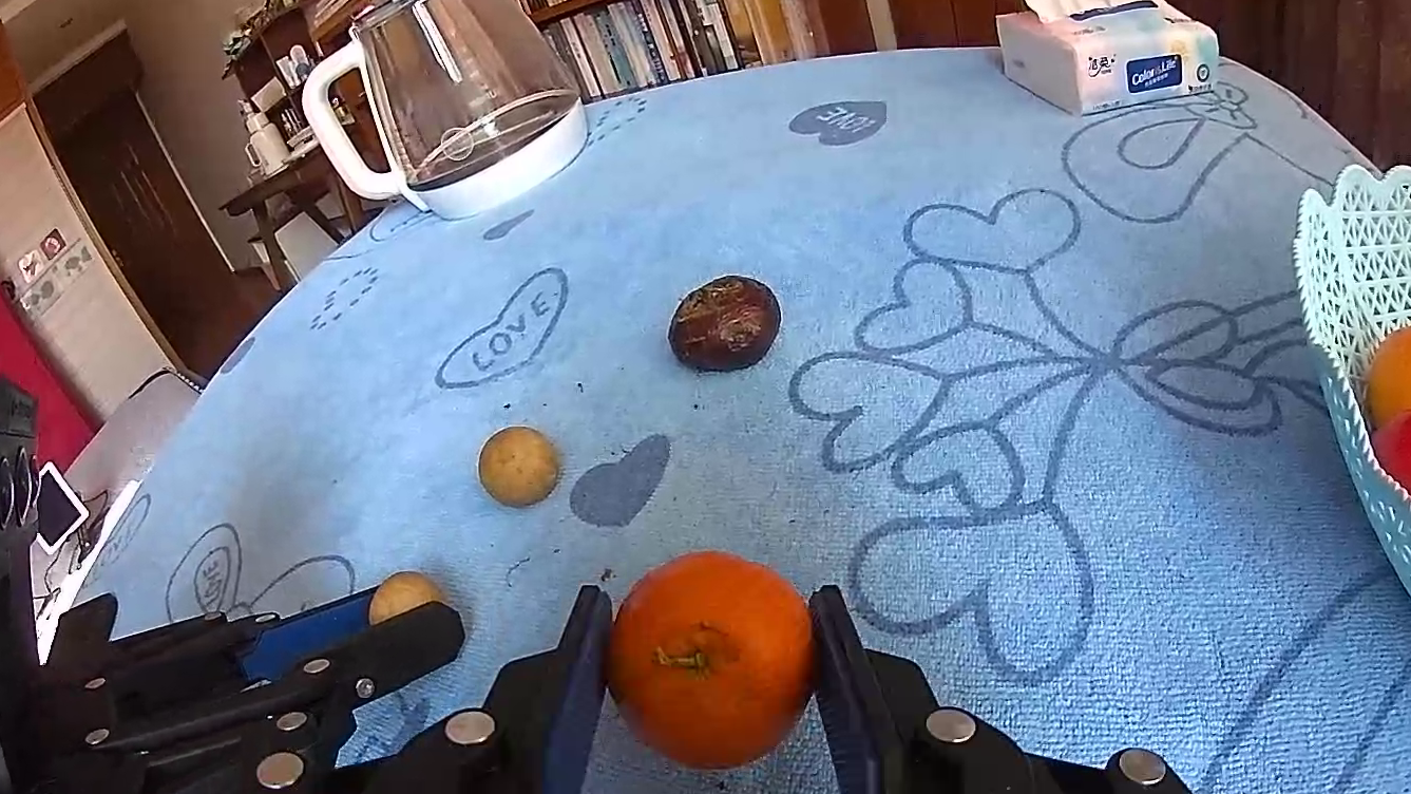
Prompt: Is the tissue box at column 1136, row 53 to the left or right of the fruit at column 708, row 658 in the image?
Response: right

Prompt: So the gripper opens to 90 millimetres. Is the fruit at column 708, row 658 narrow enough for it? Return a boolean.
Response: true

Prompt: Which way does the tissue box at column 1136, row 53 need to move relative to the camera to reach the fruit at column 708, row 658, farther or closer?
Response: closer

